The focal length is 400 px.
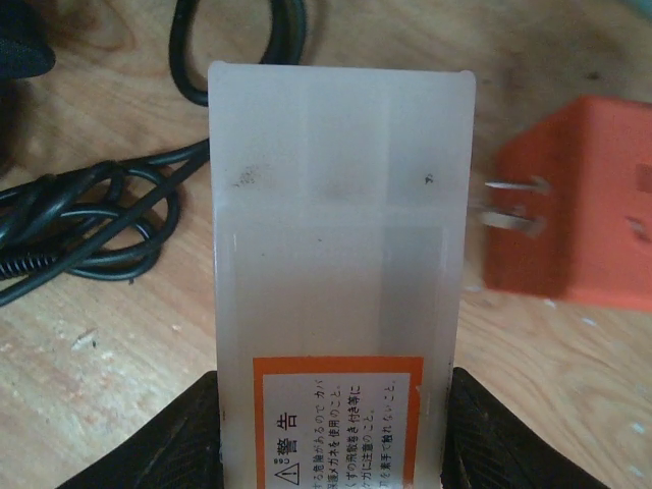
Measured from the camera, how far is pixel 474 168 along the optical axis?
6.49 inches

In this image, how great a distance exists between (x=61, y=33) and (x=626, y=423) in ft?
0.93

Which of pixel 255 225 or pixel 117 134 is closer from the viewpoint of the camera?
pixel 255 225

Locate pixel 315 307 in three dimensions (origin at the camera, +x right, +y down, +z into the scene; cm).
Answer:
(-0.3, 1.1, 7.6)

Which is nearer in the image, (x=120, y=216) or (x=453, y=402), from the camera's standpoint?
(x=453, y=402)

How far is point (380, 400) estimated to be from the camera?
0.258ft

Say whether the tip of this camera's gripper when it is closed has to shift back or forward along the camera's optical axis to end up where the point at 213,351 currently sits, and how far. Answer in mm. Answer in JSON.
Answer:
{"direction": "forward", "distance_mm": 62}

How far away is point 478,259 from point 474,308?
0.02m

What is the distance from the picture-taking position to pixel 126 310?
157 mm

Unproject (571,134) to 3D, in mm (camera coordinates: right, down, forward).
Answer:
(69, -33, 114)

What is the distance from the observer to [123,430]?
6.12 inches

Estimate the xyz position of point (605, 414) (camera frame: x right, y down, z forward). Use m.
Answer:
(0.113, 0.068, 0.163)

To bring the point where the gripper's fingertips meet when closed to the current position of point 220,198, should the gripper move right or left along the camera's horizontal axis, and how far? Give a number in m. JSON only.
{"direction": "left", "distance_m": 0.021}

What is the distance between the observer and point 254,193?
0.07 m

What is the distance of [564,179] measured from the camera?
0.374ft

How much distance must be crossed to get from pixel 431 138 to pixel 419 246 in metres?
0.02

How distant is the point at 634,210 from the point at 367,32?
12.0 cm

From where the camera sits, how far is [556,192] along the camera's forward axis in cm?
11.7

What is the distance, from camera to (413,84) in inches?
2.91

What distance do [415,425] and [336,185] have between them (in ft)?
0.17

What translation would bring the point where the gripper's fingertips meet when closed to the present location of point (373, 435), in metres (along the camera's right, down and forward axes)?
(0.007, 0.004, -0.016)

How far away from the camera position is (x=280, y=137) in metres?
0.07

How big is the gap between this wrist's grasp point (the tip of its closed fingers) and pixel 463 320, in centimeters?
8.5

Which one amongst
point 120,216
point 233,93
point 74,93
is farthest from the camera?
point 74,93

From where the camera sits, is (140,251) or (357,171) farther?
(140,251)

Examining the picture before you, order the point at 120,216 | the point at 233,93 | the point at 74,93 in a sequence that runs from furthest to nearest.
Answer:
the point at 74,93
the point at 120,216
the point at 233,93

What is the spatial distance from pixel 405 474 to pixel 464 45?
6.41 inches
